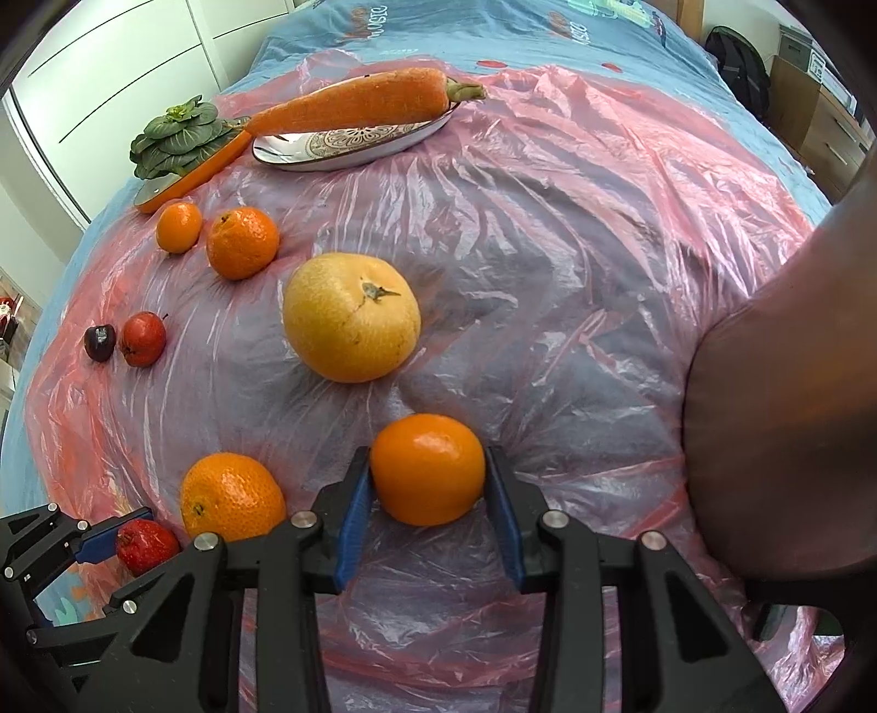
The pink plastic bag at <580, 224> is the destination. Which way should the orange at <427, 461> be pushed: left or right?
[A] right [B] left
A

From the orange at <427, 461>, in which camera directions and by how much does the red fruit at <144, 338> lie? Left/right, up/down, forward/back please.
[A] right by 16.1cm, down by 4.4cm, forward by 4.4cm [B] left by 16.1cm, down by 4.4cm, forward by 4.4cm [C] left by 16.1cm, up by 4.4cm, forward by 4.4cm [D] right by 16.1cm, up by 4.4cm, forward by 4.4cm
C

Is the orange at <427, 461> less broad than 6cm?
[A] No [B] Yes
B

